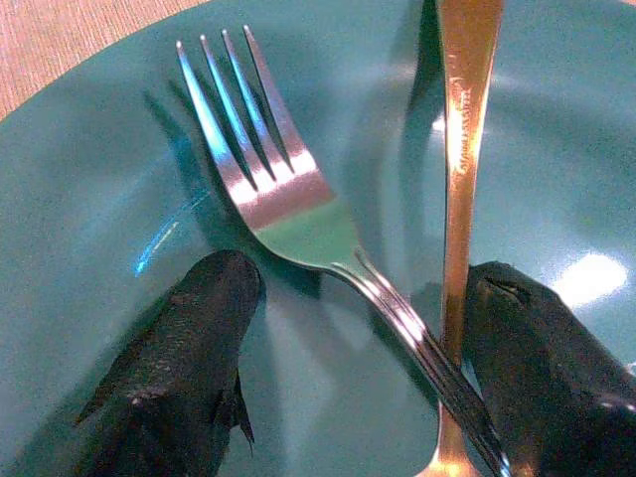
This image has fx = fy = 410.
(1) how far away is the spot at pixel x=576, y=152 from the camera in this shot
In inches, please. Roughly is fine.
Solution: 4 inches.
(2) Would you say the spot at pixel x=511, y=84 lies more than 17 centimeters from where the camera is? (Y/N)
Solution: N.
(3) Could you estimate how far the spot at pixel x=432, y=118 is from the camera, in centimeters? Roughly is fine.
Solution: 11 centimeters.
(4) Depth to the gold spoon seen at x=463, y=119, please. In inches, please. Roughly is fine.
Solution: 4 inches.
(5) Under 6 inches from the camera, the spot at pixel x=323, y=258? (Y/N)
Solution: Y.
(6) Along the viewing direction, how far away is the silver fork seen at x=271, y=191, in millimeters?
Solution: 103 millimeters.
